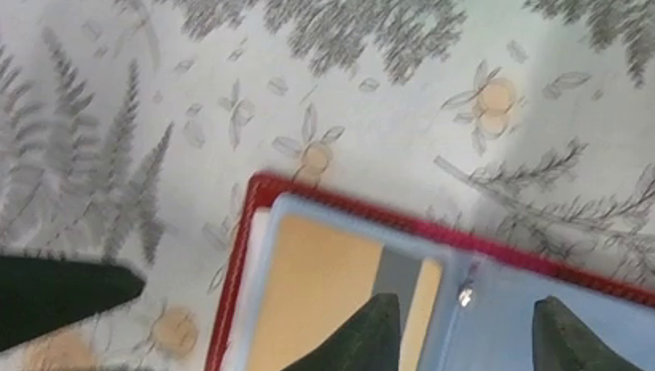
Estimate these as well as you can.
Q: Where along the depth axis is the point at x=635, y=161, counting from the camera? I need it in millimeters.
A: 175mm
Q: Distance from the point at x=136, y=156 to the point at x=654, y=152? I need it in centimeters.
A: 17.5cm
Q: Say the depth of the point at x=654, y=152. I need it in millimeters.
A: 173mm
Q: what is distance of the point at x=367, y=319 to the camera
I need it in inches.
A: 5.0in
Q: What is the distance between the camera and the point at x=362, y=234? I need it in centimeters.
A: 20.2cm
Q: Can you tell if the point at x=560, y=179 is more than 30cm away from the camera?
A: No
